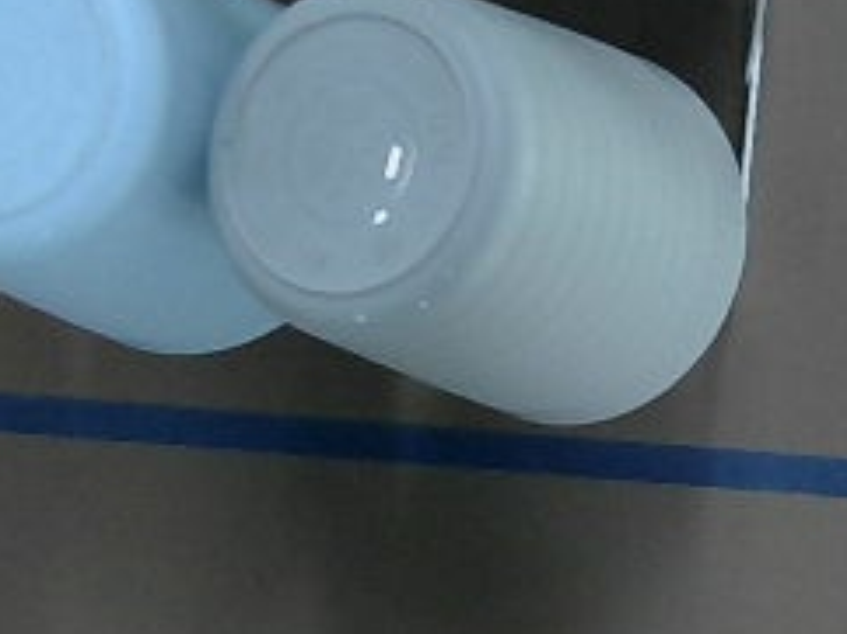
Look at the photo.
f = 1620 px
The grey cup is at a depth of 24.1 cm.
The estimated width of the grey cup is 6.1 cm.
